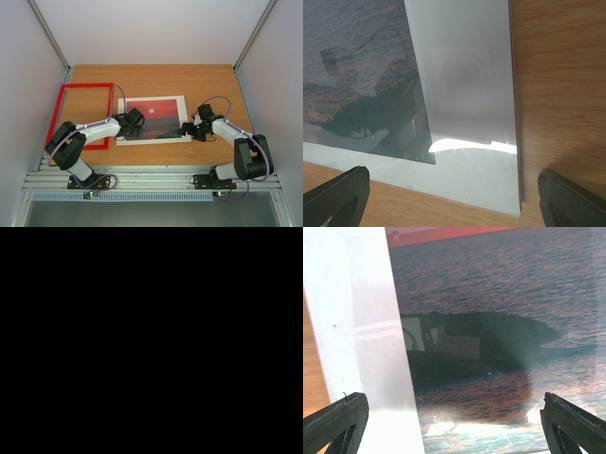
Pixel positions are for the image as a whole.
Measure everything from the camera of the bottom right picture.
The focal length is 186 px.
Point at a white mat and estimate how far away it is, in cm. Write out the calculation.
Location: (355, 321)
Edge pixels: (318, 348), (402, 333)
Apparent span = sqrt((402 - 318)^2 + (348 - 333)^2) = 85 px
Real span ≈ 5.5 cm
Distance = focal length * real span / apparent span = 186 * 5.5 / 85 = 12.0 cm
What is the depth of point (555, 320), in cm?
10.7
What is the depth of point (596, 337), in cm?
10.8
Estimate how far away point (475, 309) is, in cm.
10.8
